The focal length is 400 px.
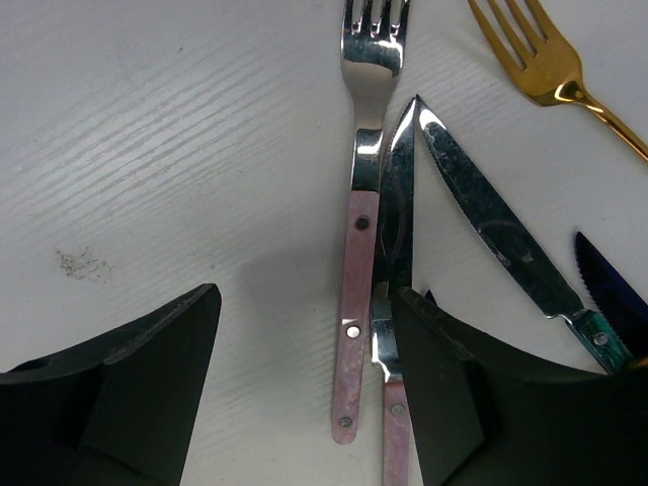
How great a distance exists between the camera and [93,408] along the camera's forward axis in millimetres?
69

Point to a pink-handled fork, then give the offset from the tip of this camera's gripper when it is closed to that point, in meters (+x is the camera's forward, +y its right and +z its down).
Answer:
[357, 304], offset (0.016, 0.021, 0.006)

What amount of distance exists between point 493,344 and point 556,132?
10.8 cm

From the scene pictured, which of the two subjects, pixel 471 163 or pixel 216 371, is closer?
pixel 471 163

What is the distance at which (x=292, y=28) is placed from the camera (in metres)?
0.14

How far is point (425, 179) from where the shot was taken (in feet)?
0.51

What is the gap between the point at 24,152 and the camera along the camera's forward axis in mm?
149

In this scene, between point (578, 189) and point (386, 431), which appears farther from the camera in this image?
point (386, 431)

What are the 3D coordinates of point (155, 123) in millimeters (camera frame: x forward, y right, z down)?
(148, -62, -48)

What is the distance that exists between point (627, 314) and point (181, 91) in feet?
0.68

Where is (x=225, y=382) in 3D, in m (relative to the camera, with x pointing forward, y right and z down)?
(0.176, -0.042, 0.059)

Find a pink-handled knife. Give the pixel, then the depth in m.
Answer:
[400, 182], 0.154 m

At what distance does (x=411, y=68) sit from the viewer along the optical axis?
0.15 m

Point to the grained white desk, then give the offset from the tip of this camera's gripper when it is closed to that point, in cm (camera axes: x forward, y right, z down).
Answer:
(153, 152), offset (0.1, -5.8, -5.4)

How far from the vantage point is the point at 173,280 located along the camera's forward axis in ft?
0.54

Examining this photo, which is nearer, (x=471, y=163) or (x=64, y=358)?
(x=64, y=358)

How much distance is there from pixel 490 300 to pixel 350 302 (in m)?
0.06

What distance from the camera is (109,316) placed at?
16.6 cm

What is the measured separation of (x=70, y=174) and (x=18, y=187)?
21 millimetres

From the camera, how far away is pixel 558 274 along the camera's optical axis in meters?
0.17
